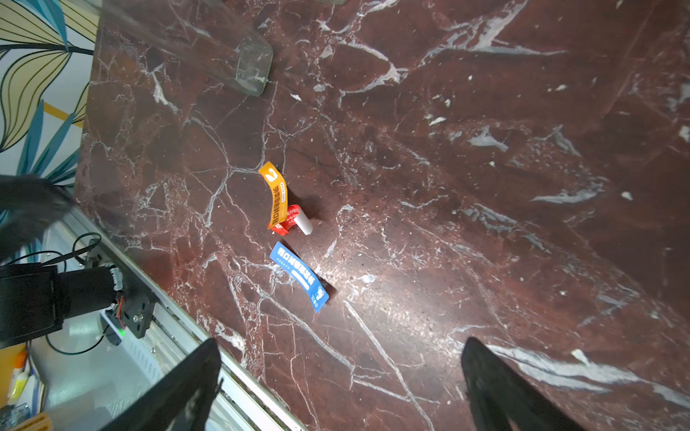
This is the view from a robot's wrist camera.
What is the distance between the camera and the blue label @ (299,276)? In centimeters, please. 25.5cm
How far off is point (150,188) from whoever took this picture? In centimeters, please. 37.2cm
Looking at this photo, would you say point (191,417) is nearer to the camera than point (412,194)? yes
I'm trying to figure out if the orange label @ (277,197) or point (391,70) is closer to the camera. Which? point (391,70)
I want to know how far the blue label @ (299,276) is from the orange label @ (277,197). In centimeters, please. 8.2cm
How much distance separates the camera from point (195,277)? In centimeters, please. 33.0cm
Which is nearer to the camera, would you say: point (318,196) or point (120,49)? point (318,196)
